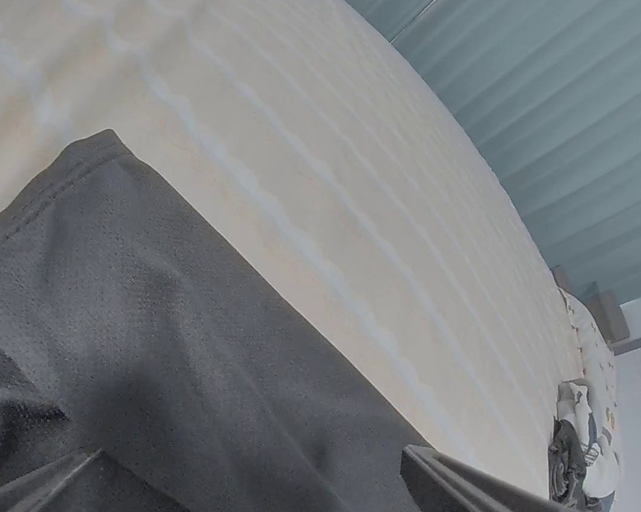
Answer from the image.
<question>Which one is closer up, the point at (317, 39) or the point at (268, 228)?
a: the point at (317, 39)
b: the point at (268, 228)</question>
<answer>b: the point at (268, 228)</answer>
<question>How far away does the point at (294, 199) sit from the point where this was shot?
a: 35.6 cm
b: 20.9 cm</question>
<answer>b: 20.9 cm</answer>
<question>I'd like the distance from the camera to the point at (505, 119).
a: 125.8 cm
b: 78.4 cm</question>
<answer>a: 125.8 cm</answer>
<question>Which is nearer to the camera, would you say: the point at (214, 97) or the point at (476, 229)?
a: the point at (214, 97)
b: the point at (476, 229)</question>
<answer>a: the point at (214, 97)</answer>
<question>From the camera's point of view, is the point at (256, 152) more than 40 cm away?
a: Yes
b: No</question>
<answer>b: No</answer>
